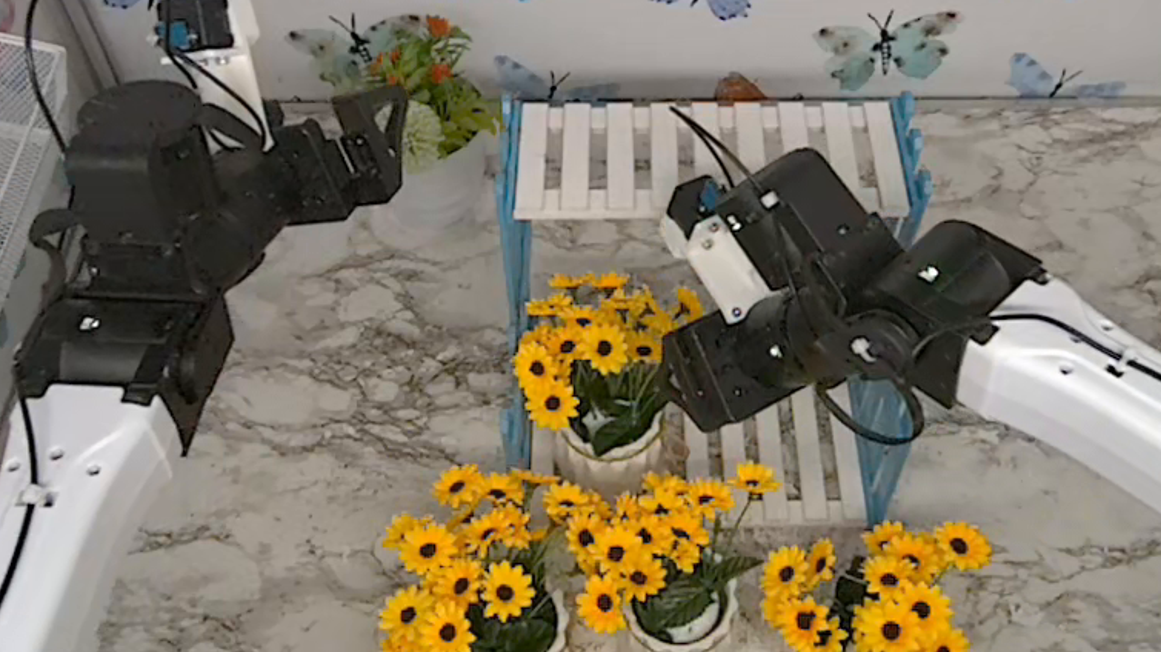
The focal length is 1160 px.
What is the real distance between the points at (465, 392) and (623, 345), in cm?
24.6
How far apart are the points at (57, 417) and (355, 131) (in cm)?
23.4
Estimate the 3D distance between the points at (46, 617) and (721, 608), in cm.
49.5
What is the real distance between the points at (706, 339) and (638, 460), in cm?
21.6
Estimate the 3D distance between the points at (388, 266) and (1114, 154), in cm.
74.7
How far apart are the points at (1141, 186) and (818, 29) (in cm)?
36.3
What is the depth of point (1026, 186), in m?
1.168
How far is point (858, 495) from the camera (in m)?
0.933
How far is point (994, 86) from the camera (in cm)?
126.2
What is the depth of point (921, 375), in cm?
56.4
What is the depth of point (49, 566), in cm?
46.2
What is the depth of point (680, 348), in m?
0.716
